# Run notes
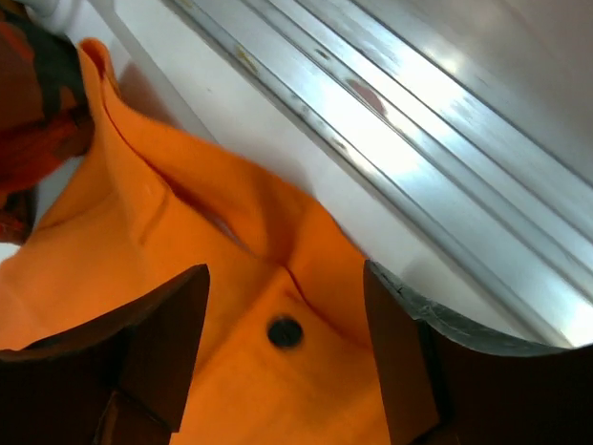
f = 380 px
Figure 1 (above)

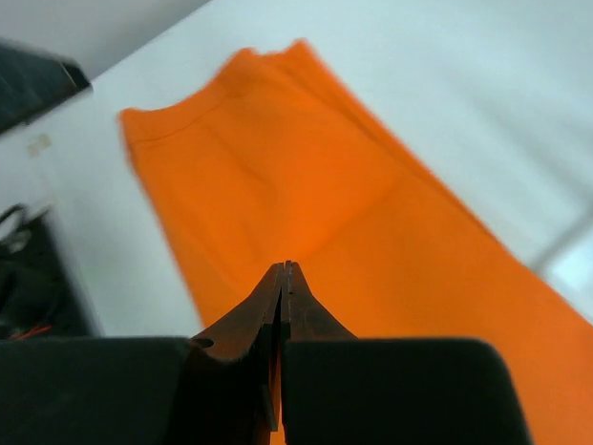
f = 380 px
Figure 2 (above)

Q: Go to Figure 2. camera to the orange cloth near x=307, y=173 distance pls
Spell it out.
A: forty centimetres
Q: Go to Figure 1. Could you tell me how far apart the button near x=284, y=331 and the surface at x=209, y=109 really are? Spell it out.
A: fourteen centimetres
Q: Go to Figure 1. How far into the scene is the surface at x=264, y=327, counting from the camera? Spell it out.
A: twenty-one centimetres
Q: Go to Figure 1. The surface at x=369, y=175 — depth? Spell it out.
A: twenty centimetres
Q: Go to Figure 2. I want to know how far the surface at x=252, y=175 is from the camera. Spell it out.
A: forty-one centimetres
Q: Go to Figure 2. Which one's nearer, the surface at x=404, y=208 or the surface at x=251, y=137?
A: the surface at x=404, y=208
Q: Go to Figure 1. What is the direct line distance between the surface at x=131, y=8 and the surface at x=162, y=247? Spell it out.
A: seventeen centimetres
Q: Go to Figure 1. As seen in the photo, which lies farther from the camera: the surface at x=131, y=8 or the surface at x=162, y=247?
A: the surface at x=131, y=8
